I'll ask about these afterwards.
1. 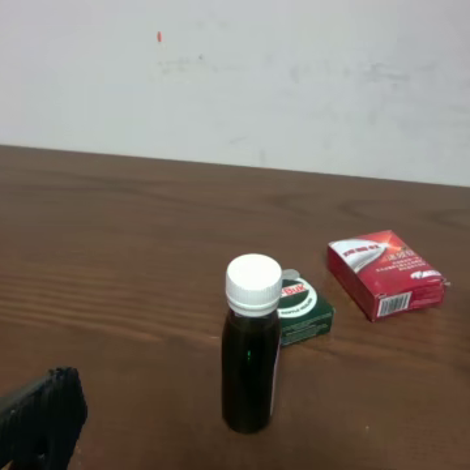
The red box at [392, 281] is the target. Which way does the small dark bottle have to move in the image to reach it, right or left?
Right.
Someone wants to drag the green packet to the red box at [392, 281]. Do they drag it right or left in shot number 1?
Right.
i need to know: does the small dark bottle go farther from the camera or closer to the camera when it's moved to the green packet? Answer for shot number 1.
Farther.
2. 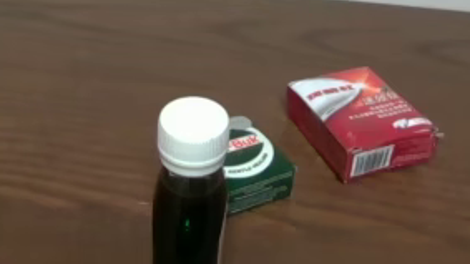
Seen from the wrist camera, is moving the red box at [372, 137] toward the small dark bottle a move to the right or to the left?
Left.
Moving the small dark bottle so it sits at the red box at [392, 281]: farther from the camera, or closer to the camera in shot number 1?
Farther.
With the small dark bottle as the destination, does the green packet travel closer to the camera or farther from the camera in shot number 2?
Closer.
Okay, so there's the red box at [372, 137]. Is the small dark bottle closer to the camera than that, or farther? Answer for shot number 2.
Closer.
